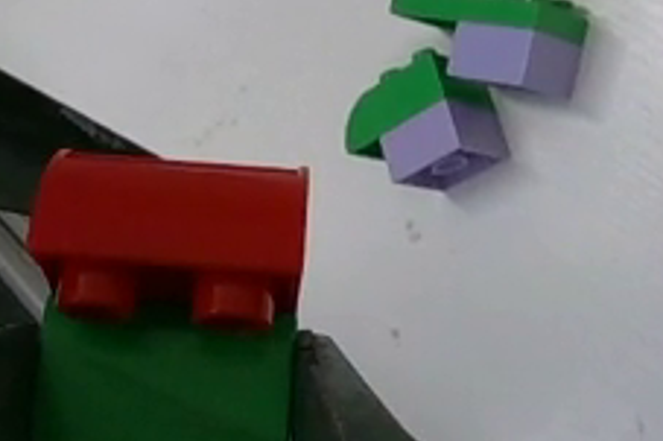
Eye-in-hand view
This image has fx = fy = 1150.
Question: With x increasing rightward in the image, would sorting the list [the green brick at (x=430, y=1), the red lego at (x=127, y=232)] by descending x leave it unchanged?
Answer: Yes.

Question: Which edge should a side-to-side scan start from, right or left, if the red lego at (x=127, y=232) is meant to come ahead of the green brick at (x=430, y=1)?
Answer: Left.

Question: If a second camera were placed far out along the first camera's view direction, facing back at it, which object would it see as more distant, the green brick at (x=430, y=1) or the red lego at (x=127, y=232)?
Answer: The red lego.

